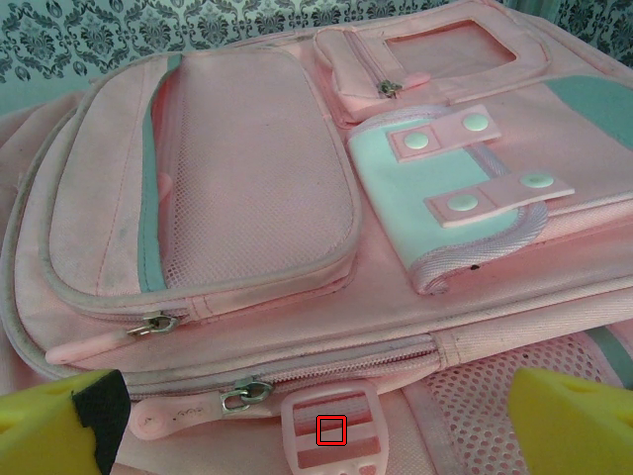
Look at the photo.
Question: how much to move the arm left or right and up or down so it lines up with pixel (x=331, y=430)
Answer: Right 0.4 centimeters, down 3.7 centimeters

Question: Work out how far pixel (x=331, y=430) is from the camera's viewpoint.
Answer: About 12.4 centimeters

